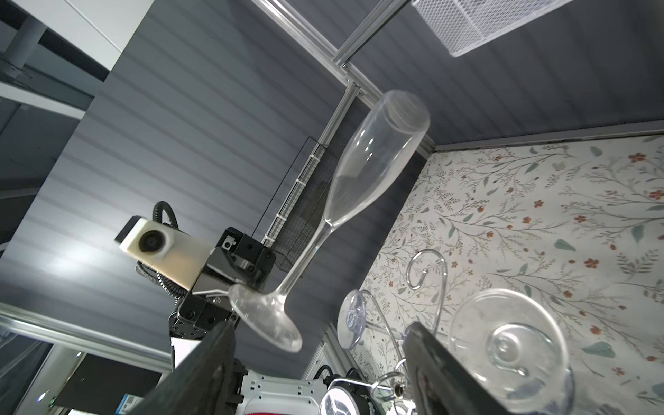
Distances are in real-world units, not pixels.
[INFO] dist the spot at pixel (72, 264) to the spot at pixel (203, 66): 61.4cm
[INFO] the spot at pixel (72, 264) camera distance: 62.0cm
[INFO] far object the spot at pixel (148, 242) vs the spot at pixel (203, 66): The spot at pixel (203, 66)
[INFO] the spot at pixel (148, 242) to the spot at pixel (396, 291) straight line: 66.1cm
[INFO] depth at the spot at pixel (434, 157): 84.4cm
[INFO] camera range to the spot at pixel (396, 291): 70.4cm
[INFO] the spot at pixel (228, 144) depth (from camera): 70.1cm
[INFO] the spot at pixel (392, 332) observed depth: 64.3cm
